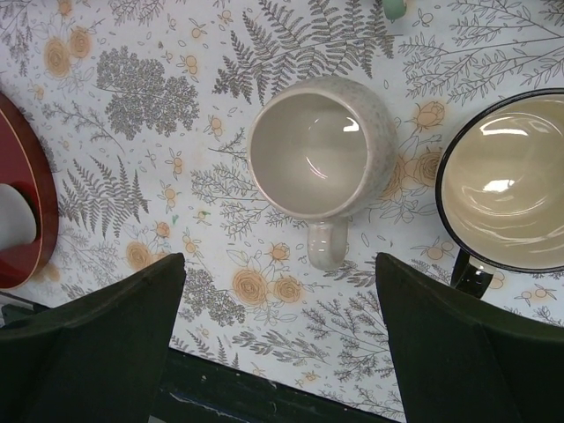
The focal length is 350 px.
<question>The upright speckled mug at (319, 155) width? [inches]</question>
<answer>~4 inches.</answer>
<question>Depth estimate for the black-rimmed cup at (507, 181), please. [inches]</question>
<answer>~9 inches.</answer>
